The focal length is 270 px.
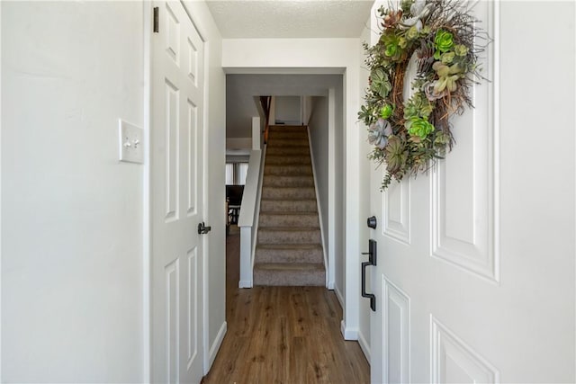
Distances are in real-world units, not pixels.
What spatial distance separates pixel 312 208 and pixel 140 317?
3.32 meters

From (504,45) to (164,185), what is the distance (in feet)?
3.79

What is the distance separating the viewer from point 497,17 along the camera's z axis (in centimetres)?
53

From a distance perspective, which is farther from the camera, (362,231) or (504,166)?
(362,231)

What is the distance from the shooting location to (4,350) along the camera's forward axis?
0.50m

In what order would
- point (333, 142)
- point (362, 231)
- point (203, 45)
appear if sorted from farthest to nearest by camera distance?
1. point (333, 142)
2. point (362, 231)
3. point (203, 45)

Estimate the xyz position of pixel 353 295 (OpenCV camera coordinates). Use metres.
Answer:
(0.51, 0.80, 2.12)

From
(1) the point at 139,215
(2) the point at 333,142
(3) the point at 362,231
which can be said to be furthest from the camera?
(2) the point at 333,142

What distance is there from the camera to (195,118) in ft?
5.04

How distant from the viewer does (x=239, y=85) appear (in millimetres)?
2959

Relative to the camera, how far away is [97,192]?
0.74 meters

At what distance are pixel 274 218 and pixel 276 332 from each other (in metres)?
1.97

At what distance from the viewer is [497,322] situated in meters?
0.53

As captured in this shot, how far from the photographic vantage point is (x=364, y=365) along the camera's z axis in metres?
1.82

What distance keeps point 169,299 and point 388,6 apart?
1421mm

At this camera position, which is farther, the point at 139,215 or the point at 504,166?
the point at 139,215

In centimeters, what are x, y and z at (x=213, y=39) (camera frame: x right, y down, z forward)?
(-50, -103, 183)

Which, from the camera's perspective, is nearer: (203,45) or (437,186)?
(437,186)

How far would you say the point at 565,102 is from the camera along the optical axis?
1.31 feet

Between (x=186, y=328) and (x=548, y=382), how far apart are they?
1423mm

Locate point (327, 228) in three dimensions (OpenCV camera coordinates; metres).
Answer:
(0.49, 0.46, 3.40)

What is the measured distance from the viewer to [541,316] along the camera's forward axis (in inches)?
17.1

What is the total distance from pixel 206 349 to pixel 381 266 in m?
1.27
